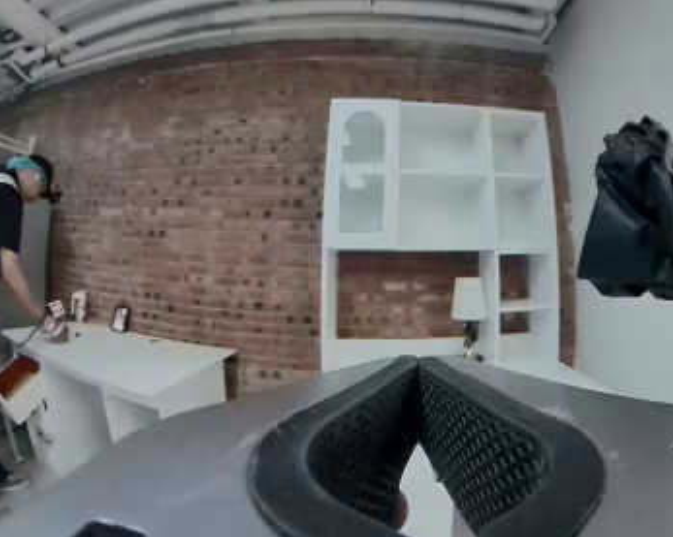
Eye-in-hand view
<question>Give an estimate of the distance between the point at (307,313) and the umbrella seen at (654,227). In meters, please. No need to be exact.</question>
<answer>1.5</answer>
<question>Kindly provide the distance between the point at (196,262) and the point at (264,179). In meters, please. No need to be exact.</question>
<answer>0.6</answer>
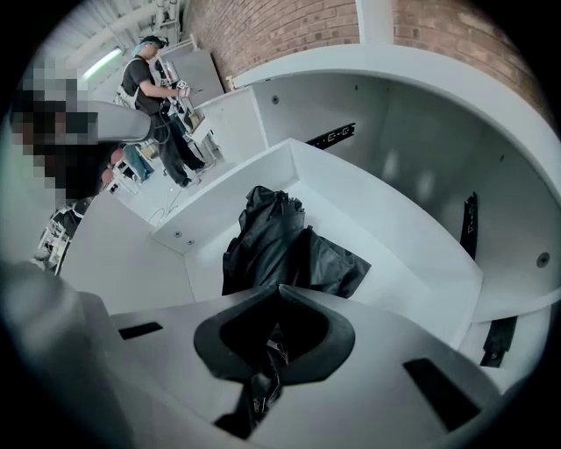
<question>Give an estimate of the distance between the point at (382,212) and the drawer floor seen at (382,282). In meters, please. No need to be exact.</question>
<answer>0.1</answer>
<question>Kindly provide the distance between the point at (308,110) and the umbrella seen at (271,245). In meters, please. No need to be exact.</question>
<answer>0.3</answer>
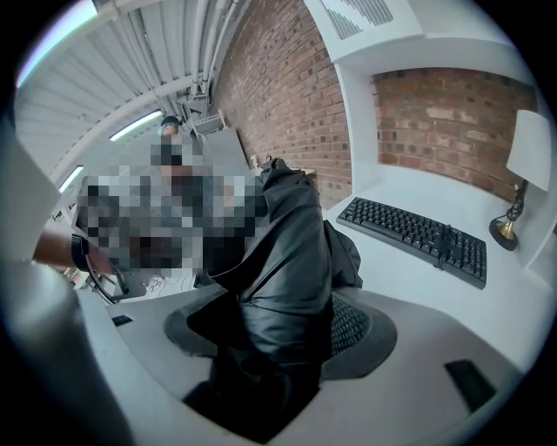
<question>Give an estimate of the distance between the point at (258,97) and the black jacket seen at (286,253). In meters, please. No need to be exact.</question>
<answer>1.7</answer>
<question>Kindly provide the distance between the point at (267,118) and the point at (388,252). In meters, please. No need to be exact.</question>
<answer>1.5</answer>
